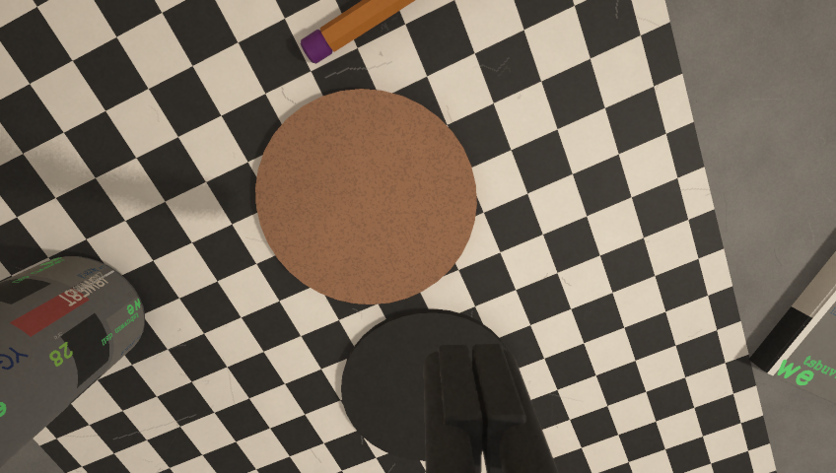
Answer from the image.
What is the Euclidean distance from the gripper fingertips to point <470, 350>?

12 centimetres

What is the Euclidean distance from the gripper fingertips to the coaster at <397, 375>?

12 centimetres

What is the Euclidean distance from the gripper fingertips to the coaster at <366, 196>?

10 centimetres

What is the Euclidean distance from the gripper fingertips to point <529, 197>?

11 centimetres

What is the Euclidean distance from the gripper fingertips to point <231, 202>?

14 centimetres

